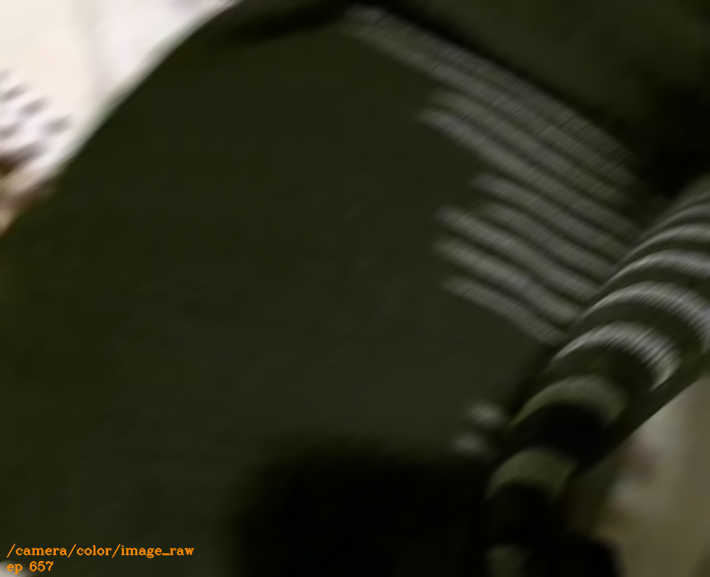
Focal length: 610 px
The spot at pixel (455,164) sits 0.306 metres from the camera.
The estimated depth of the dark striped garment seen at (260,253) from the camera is 0.269 metres.
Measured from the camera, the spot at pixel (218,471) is 0.233 metres away.
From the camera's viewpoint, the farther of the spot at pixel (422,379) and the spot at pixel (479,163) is the spot at pixel (479,163).
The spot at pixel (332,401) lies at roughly 0.250 metres from the camera.
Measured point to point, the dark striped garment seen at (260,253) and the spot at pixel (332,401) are 0.074 metres apart.
